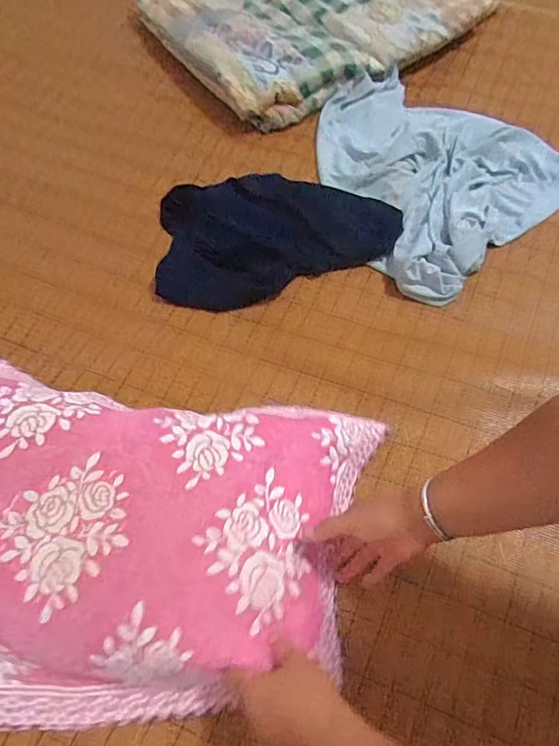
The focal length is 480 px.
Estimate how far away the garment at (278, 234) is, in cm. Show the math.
Edges: (156, 266), (402, 228)
Physical size ≈ 38.0 cm
Size in the image = sqrt((402 - 156)^2 + (266 - 228)^2) = 249 px
Distance = focal length * physical size / size in the image = 480 * 38.0 / 249 = 73.3 cm
